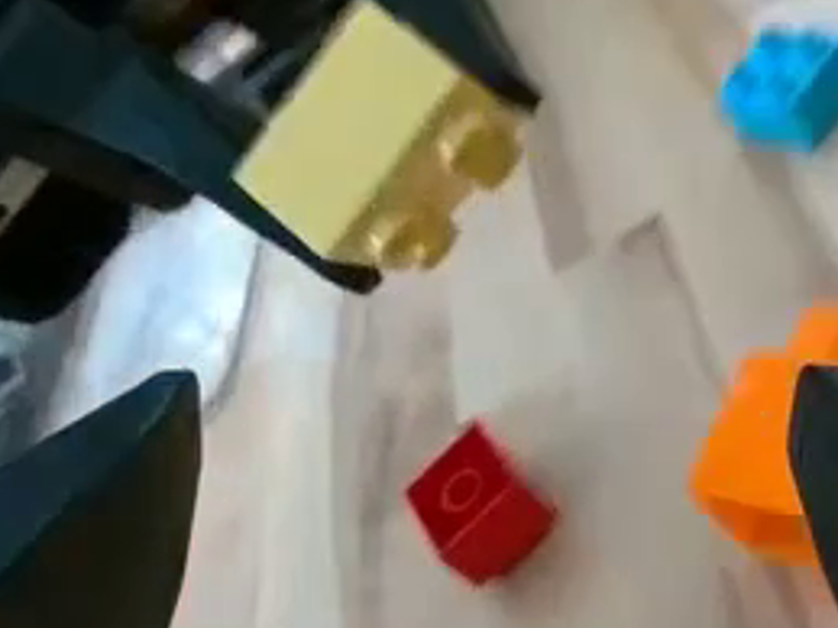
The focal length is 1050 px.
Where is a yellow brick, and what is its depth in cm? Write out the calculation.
Location: (386, 137)
Edge pixels: (312, 247), (448, 66)
Size in pixels = √((448 − 312)² + (247 − 66)²) = 226 px
Physical size ≈ 3.1 cm
Distance from the camera = focal length × physical size ÷ size in pixels = 1050 × 3.1 ÷ 226 = 14.4 cm
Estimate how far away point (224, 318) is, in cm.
49.6
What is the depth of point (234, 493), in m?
0.410
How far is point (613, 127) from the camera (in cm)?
40.2
